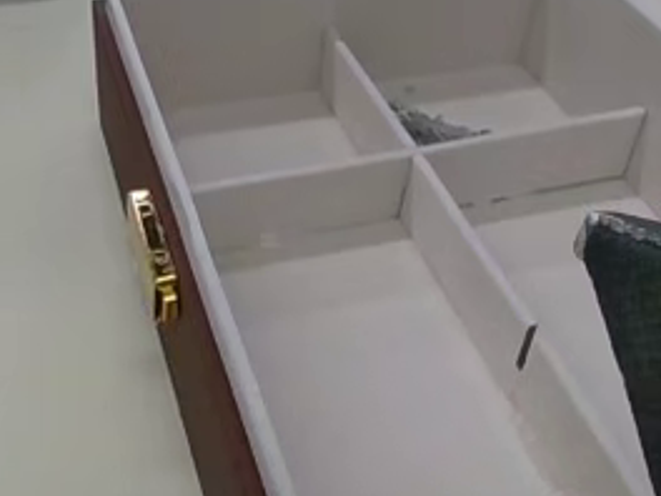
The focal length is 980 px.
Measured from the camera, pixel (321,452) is 251 mm away.
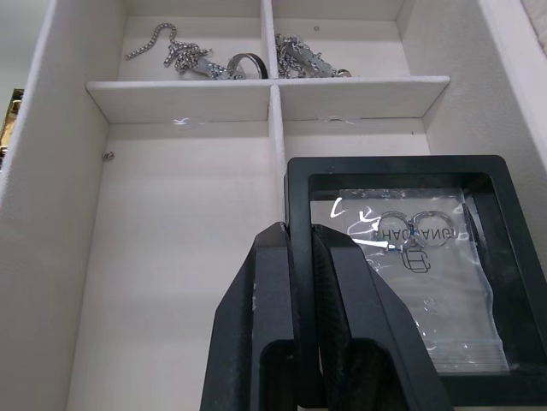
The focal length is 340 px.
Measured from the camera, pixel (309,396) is 74 mm away.
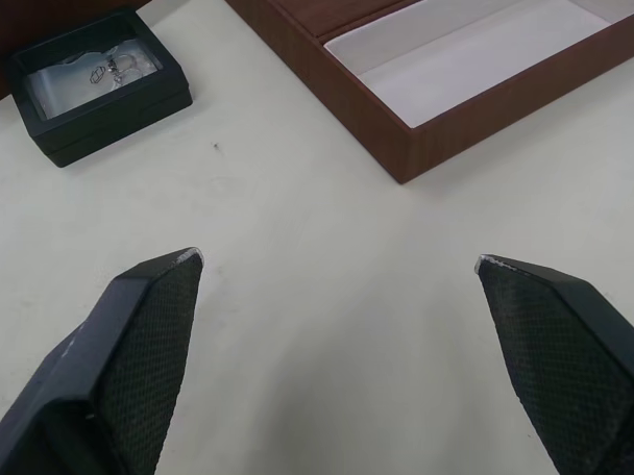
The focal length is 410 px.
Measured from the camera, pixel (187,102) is 189 mm away.
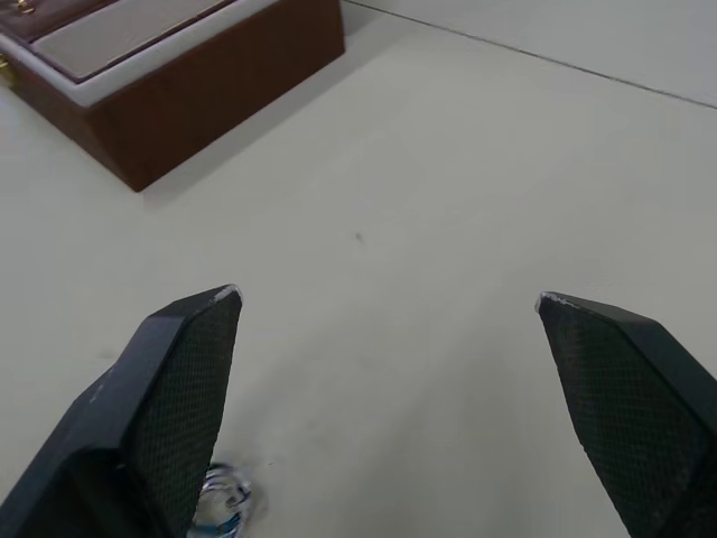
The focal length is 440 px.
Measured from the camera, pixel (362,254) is 190 mm away.
